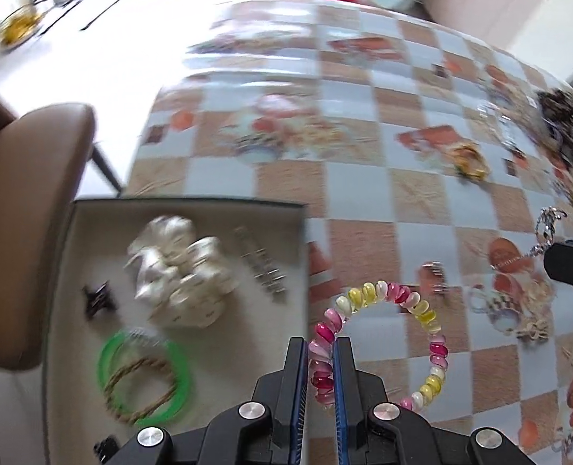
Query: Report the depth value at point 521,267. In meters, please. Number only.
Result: 0.292
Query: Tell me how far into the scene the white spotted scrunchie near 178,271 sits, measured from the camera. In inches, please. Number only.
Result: 9.2
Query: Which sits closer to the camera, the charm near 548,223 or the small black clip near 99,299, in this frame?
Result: charm
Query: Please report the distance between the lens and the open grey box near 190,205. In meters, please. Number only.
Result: 0.258
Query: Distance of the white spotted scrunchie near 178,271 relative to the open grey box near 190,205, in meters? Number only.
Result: 0.056
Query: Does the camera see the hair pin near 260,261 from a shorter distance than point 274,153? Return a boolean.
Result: True
